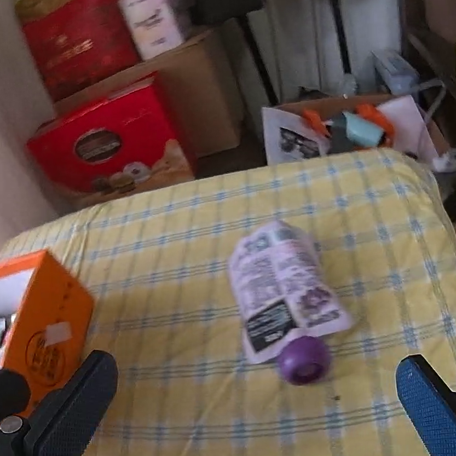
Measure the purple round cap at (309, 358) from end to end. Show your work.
Real span ≈ 3.2 cm
Endpoints: (278, 369), (329, 352)
Apparent span = √((329 − 278)² + (369 − 352)²) = 54 px
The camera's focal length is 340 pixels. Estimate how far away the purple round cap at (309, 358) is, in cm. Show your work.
Depth = focal length × real span / apparent span = 340 × 3.2 / 54 = 20.1 cm
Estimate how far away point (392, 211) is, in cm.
27.2
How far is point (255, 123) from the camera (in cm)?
92.7
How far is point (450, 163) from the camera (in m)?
0.468
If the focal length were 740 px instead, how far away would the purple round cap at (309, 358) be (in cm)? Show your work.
Depth = focal length × real span / apparent span = 740 × 3.2 / 54 = 43.9 cm
